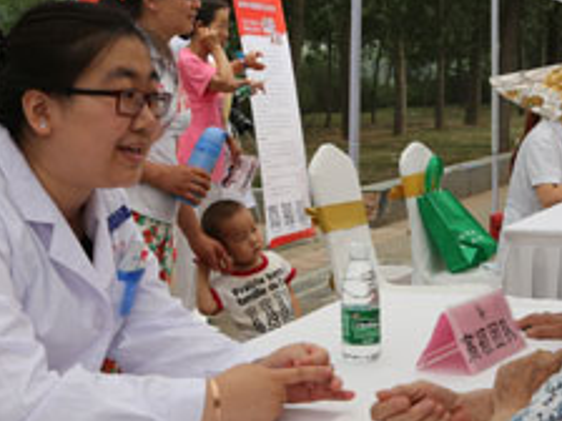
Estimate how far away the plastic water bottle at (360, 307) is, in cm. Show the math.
Edge pixels: (357, 240), (362, 360)
Physical span ≈ 25.3 cm
Apparent span = sqrt((362 - 357)^2 + (360 - 240)^2) = 120 px
Focal length ≈ 1030 px
Depth = focal length * physical span / apparent span = 1030 * 25.3 / 120 = 217.2 cm
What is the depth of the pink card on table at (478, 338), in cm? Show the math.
Edge pixels: (416, 366), (516, 320)
Physical span ≈ 22.2 cm
Apparent span = sqrt((516 - 416)^2 + (366 - 320)^2) = 110 px
Depth = focal length * physical span / apparent span = 1030 * 22.2 / 110 = 207.9 cm
